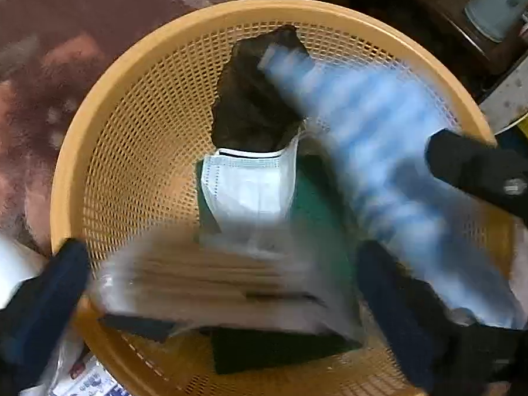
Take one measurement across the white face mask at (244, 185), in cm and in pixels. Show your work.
True span ≈ 6.4 cm
Edges: (200, 193), (295, 178)
Span in the image = sqrt((295 - 200)^2 + (193 - 178)^2) = 96 px
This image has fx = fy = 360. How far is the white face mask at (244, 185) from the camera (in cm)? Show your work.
Distance from the camera = focal length * true span / span in the image = 360 * 6.4 / 96 = 24.0 cm
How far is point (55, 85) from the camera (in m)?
0.303
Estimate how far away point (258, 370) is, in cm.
19.7
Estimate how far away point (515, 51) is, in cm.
67.2
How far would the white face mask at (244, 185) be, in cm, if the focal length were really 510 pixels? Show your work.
Distance from the camera = focal length * true span / span in the image = 510 * 6.4 / 96 = 34.0 cm
